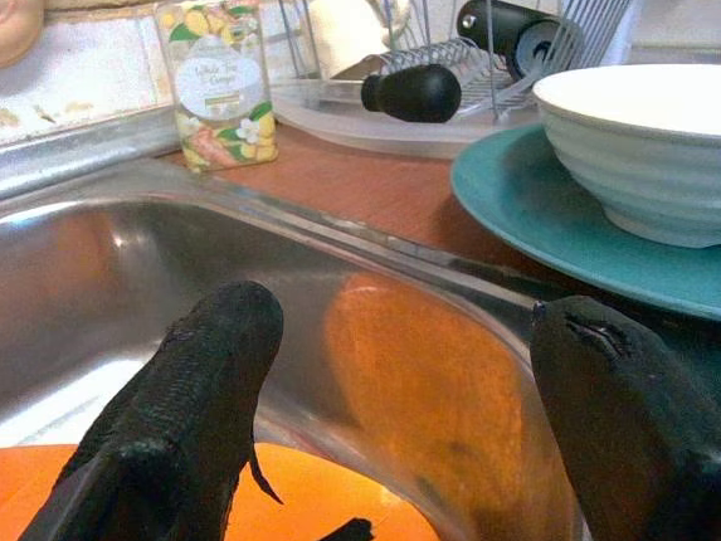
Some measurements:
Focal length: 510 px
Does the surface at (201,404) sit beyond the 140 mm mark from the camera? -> no
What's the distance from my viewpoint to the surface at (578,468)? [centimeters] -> 8.0 cm
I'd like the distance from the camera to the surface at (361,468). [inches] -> 12.3 in
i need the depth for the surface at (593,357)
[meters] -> 0.075 m
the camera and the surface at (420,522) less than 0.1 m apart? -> no
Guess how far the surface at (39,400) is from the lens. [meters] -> 0.351 m
